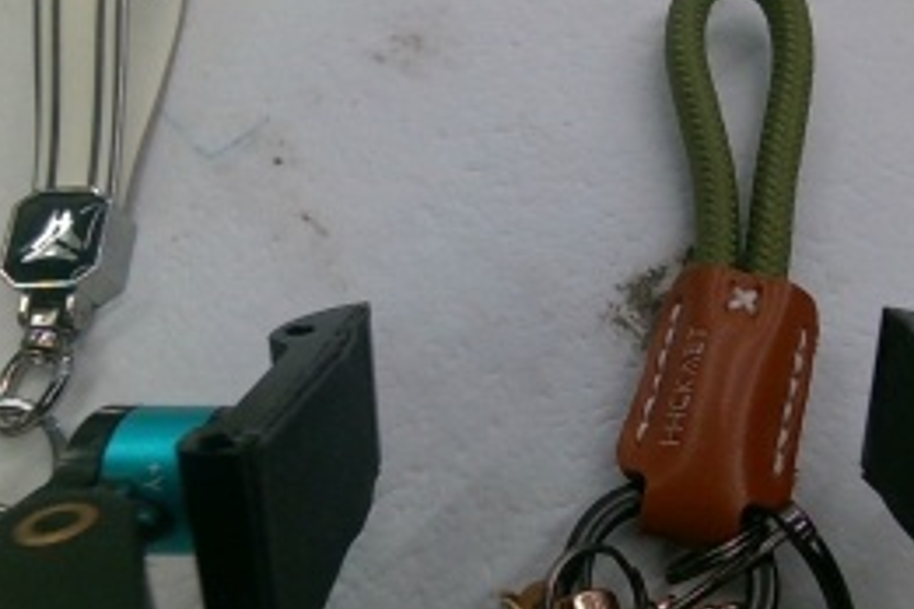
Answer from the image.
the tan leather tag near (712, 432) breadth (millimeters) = 23
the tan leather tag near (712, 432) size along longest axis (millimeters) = 39
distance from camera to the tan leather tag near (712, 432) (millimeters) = 101
